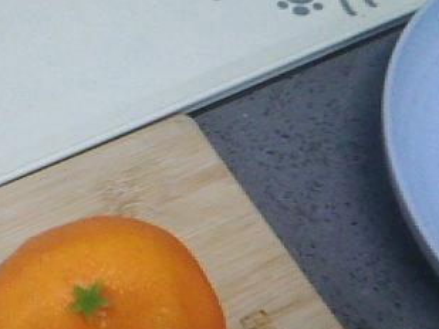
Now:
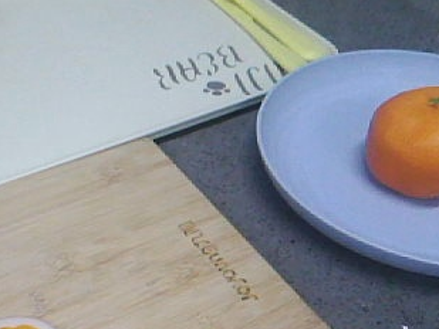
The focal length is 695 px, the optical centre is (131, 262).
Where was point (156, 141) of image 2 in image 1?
[197, 113]
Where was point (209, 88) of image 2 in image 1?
[287, 0]
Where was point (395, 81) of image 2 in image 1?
out of view
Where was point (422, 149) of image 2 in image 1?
out of view
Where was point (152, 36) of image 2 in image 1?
out of view
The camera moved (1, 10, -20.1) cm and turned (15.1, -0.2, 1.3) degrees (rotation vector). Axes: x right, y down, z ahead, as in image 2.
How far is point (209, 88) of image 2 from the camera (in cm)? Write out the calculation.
Match in image 1: (287, 0)
Lens distortion: small
With the camera's turn undone = (287, 0) rotated by (-15.1, 0.2, -1.3) degrees = (276, 191)
Disparity in y = 191 - 88 = 103 px
Pixels from centre = 191 - 262 = -71 px
Depth = (focal length × move down - pixels from centre × move ahead) / disparity = (695 × 10 - (-71) × (-20.1)) / 103 = (6950 - 1427.1) / 103 = 5522.9 / 103 = 53.6 cm
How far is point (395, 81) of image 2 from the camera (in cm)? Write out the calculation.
Match in image 1: out of view, so can't triangulate
Depth by eye ≈ 52.8 cm
